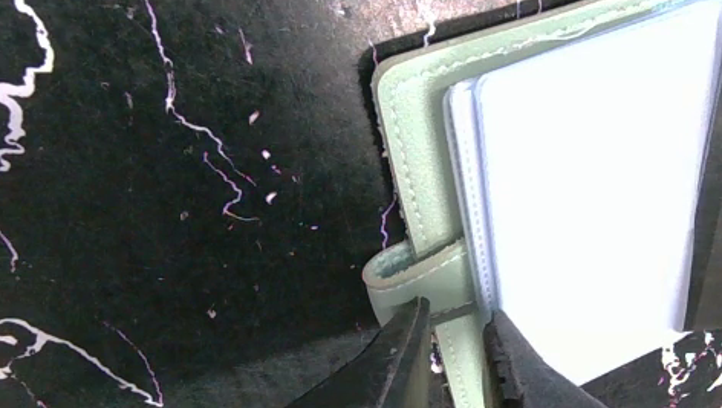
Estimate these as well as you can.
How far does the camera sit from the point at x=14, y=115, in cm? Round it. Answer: Looks like 12 centimeters.
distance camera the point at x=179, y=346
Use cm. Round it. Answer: It's about 14 centimeters away.
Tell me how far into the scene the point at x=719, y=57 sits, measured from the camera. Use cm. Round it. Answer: Maybe 13 centimeters.
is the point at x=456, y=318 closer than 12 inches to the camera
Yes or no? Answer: yes
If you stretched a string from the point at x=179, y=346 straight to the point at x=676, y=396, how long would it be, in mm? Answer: It comes to 156 millimeters.
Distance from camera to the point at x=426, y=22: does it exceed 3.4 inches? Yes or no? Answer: yes
